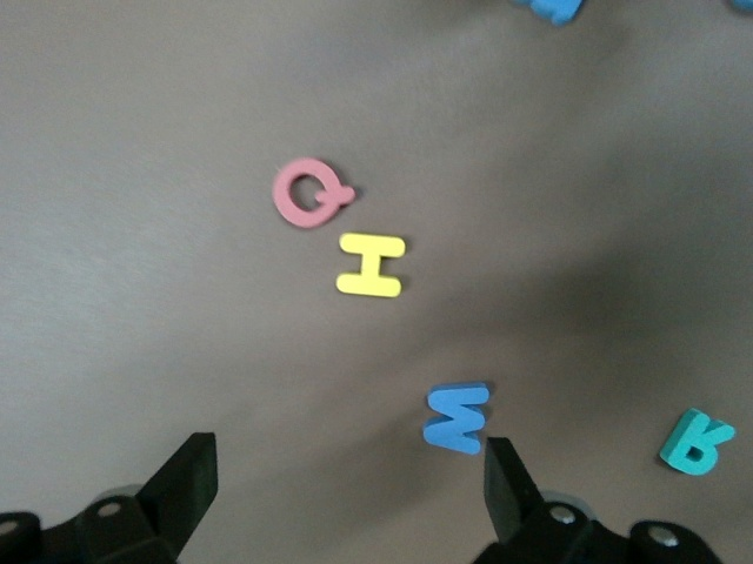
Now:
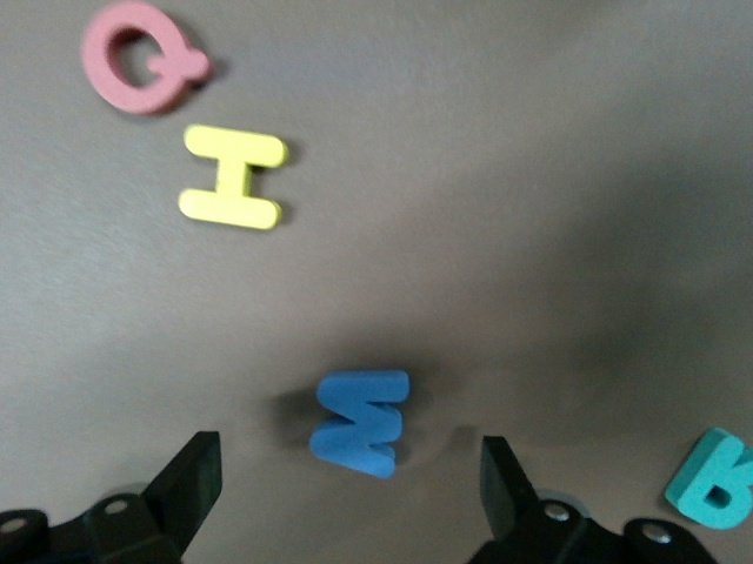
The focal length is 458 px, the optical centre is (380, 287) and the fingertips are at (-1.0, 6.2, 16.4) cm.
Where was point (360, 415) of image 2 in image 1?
[456, 414]
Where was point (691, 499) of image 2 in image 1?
[676, 456]
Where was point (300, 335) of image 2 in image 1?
[416, 363]
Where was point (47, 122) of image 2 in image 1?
[247, 235]
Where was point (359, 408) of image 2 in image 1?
[456, 409]
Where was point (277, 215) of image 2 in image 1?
[402, 288]
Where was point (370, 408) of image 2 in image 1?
[462, 409]
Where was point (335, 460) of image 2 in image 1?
[441, 444]
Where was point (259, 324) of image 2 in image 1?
[389, 357]
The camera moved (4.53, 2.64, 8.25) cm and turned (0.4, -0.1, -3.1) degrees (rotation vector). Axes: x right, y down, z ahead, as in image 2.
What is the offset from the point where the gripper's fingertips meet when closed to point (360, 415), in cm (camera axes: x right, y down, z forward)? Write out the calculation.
Same point in image 1: (456, 414)
Lens distortion: small
Without the rotation = (456, 414) rotated by (-0.4, 0.1, 3.1) degrees = (450, 421)
Disparity in x = 450 − 360 = 90 px
Pixels from centre = 450 − 380 = 70 px
Depth = (focal length × move right − pixels from centre × move ahead) ÷ disparity = (458 × 4.53 − 70 × 8.25) ÷ 90 = (2074.74 − 577.5) ÷ 90 = 1497.24 ÷ 90 = 16.6 cm
Right of the camera = (x − centre x) × depth ÷ focal length = (360 − 380) × 16.6 ÷ 458 = -0.7 cm
Down from the camera = (y − centre y) × depth ÷ focal length = (415 − 287) × 16.6 ÷ 458 = 4.6 cm
From the fingertips = (right, down, depth) − fingertips = (-0.7, 4.6, 16.6) − (-1.0, 6.2, 16.4) = (0.3, -1.6, 0.2) cm
Would closing now pinch that exact spot? maybe
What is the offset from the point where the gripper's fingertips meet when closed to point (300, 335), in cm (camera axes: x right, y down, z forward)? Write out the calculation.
Same point in image 1: (416, 363)
Lens distortion: small
Without the rotation = (416, 363) rotated by (-0.4, 0.1, 3.1) degrees = (413, 368)
Disparity in x = 413 − 300 = 113 px
Pixels from centre = 413 − 380 = 33 px
Depth = (focal length × move right − pixels from centre × move ahead) ÷ disparity = (458 × 4.53 − 33 × 8.25) ÷ 113 = (2074.74 − 272.25) ÷ 113 = 1802.49 ÷ 113 = 16.0 cm
Right of the camera = (x − centre x) × depth ÷ focal length = (300 − 380) × 16.0 ÷ 458 = -2.8 cm
Down from the camera = (y − centre y) × depth ÷ focal length = (335 − 287) × 16.0 ÷ 458 = 1.7 cm
From the fingertips = (right, down, depth) − fingertips = (-2.8, 1.7, 16.0) − (-1.0, 6.2, 16.4) = (-1.8, -4.5, -0.4) cm
Would closing now pinch that exact spot? no
